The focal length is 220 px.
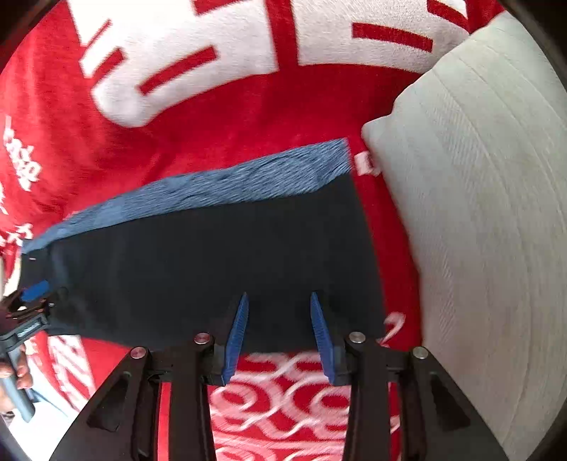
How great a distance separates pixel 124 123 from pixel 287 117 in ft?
0.605

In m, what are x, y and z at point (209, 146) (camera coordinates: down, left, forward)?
(-0.113, 0.082, 0.238)

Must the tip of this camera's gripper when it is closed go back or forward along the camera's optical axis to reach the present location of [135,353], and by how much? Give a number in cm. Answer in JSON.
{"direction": "back", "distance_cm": 6.8}

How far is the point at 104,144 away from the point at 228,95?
174 millimetres

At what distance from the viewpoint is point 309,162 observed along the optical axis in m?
0.184

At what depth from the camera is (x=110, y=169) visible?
0.240m

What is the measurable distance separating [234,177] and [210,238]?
0.197ft

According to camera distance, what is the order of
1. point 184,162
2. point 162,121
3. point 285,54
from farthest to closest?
point 184,162 > point 162,121 > point 285,54

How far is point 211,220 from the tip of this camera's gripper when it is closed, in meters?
0.096

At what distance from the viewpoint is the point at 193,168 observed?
0.245 metres

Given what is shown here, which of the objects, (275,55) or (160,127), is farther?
(160,127)

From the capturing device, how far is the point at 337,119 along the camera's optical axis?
8.17 inches

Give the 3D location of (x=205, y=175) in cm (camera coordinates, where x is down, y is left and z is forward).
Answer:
(-6.4, 7.1, 19.9)

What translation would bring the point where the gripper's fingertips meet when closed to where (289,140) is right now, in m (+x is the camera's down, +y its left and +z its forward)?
(-0.149, -0.012, 0.099)

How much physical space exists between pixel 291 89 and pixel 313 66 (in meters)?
0.033

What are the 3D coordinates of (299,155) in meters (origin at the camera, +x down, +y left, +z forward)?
(-0.077, -0.019, 0.187)

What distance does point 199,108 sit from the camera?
0.183 metres

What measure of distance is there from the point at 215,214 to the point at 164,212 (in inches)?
2.49

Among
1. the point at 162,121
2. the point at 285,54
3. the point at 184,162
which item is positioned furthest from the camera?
the point at 184,162

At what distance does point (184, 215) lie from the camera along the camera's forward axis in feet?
0.635

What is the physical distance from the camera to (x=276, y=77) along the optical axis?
0.526 ft

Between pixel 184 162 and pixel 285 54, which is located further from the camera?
pixel 184 162

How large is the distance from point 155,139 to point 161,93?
68mm

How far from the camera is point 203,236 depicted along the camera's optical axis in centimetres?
17.8

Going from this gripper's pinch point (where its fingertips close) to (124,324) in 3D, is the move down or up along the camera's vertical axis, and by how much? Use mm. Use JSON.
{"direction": "down", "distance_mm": 46}

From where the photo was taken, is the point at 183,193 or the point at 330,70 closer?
the point at 330,70

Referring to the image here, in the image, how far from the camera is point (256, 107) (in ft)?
0.635
